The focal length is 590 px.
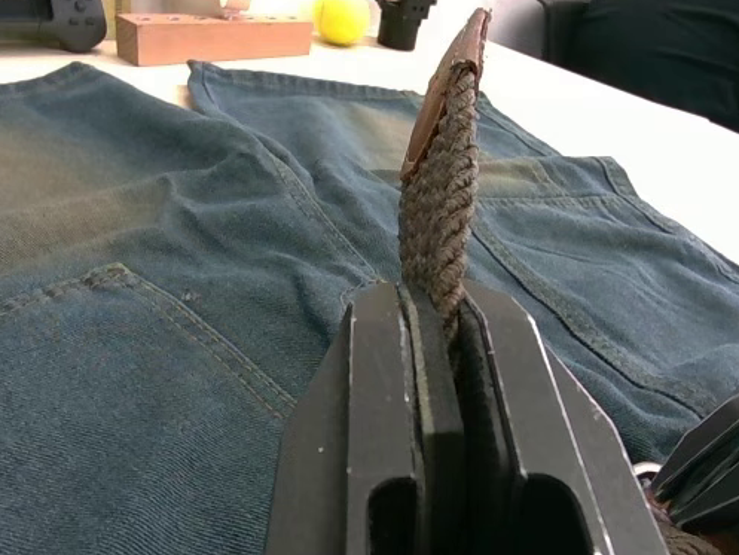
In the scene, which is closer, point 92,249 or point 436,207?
point 436,207

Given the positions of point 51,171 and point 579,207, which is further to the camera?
point 579,207

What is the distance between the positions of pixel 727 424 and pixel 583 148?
433mm

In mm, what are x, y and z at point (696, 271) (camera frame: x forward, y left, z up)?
(350, -201, 4)

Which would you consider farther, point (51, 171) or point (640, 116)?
point (640, 116)

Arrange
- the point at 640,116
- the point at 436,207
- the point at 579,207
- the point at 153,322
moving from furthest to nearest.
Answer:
the point at 640,116
the point at 579,207
the point at 153,322
the point at 436,207

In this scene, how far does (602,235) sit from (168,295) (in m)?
0.26

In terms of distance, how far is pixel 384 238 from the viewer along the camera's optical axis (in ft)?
0.95

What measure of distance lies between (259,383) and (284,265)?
69 mm

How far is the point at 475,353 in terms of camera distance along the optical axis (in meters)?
0.07

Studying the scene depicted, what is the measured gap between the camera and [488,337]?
0.07m

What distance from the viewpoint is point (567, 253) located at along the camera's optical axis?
341mm

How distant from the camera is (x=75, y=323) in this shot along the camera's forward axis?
8.43 inches

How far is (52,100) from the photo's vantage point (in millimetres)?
382

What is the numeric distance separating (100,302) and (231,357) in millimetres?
57

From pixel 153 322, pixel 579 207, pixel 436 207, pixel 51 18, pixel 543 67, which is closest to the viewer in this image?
pixel 436 207

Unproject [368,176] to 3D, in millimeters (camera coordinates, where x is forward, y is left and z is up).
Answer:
(363, 1, 62)

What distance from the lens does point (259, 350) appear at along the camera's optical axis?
0.22 m

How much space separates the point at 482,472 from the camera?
6.1cm

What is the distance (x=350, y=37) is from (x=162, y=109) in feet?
1.34

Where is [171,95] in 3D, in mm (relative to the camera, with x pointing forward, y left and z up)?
(457, 151, 139)

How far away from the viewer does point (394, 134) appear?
46.1 cm

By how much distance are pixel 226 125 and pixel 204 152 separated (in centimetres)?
1.9
